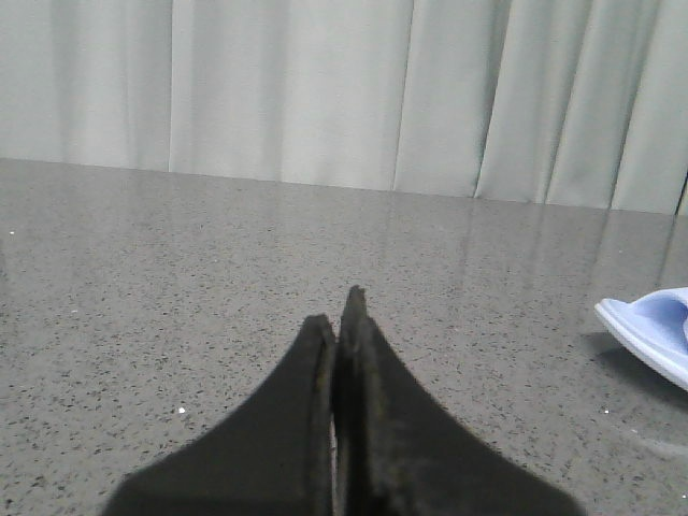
### From this vantage point, how far off is point (86, 431)?
24.3 centimeters

### From this vantage point, how far off is point (502, 69)?
69.0 centimeters

### From this vantage point, how far off is point (512, 353)?
34.1 centimeters

### From this vantage point, how far off is point (270, 192)?
68.6 centimeters

